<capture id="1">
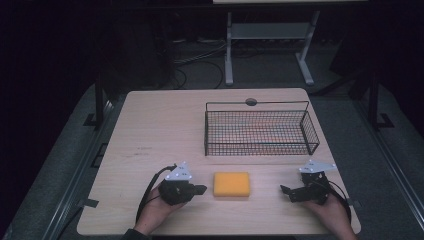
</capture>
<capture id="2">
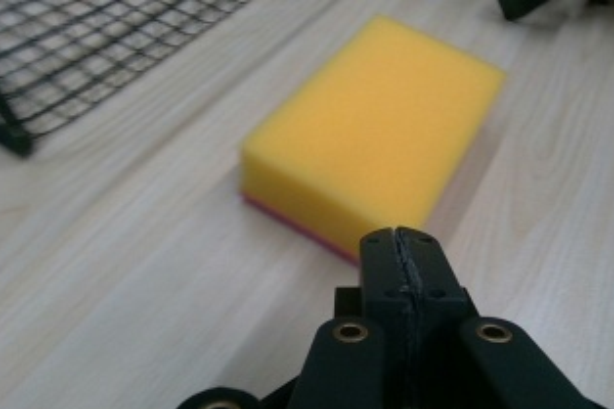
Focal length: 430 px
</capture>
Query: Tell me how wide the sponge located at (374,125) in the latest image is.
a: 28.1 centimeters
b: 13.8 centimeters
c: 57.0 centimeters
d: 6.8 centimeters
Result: d: 6.8 centimeters
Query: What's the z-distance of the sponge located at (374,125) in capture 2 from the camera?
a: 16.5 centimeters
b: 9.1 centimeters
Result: a: 16.5 centimeters
